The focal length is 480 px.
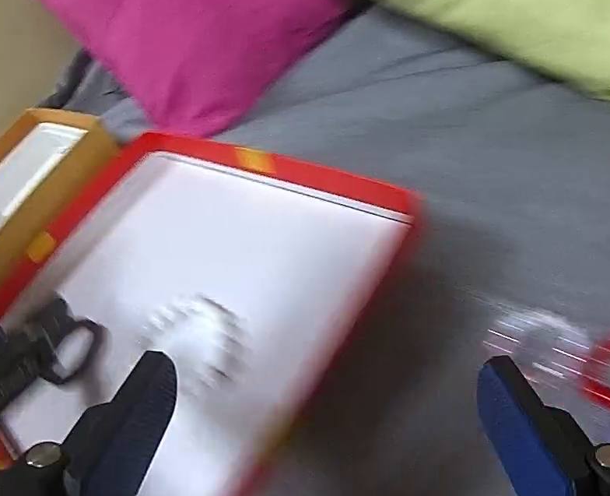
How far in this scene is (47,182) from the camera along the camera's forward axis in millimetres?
347

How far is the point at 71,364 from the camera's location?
11.23 inches

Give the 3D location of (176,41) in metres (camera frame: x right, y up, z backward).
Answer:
(-0.121, 0.190, -0.405)

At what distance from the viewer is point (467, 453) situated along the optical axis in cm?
19.3

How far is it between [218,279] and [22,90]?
1.408 feet

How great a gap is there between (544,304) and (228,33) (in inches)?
13.93

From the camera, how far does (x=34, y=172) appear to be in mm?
472

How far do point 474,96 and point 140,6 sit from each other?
0.324m

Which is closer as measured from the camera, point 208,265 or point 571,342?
point 571,342

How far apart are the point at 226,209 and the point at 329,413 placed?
16.5cm

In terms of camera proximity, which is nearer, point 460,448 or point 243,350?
point 460,448

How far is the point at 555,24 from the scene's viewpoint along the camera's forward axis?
0.983 ft

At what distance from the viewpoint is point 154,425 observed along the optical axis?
0.325 feet

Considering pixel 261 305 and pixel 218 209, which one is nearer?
pixel 261 305

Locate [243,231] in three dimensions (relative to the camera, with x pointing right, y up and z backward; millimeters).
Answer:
(-40, 10, -310)

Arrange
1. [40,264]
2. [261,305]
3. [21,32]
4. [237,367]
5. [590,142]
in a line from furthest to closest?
[21,32] > [40,264] > [590,142] > [261,305] > [237,367]

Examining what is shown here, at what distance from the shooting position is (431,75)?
1.239 feet

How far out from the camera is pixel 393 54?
0.418 m

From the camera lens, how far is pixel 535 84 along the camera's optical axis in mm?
346

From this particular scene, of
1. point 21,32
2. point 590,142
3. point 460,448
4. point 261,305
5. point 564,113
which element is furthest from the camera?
point 21,32

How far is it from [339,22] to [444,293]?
0.333 metres

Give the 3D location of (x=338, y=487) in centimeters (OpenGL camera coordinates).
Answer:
(1.4, -10.9, -19.8)

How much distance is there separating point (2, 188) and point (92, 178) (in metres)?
0.176
